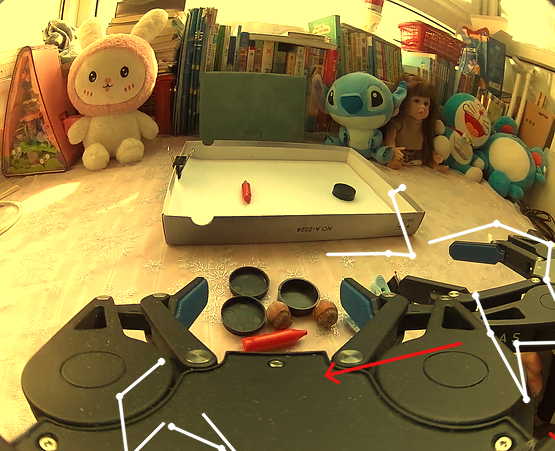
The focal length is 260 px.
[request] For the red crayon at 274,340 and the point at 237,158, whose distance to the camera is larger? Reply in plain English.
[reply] The point at 237,158 sits farther back.
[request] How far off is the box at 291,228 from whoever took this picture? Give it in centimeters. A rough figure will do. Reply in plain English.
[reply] Roughly 25cm.
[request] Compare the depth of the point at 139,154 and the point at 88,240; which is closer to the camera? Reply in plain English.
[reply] The point at 88,240 sits closer.
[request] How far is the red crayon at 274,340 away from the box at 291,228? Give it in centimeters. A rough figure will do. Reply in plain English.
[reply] Looks like 12cm.
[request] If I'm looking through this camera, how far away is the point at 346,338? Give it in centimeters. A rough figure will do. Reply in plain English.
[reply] Roughly 18cm.
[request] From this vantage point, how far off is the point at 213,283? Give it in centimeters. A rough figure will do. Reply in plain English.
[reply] Around 21cm.
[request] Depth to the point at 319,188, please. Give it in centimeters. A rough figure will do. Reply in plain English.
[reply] It's 37cm away.
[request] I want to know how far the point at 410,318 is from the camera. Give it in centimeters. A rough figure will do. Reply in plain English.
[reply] Estimated at 8cm.
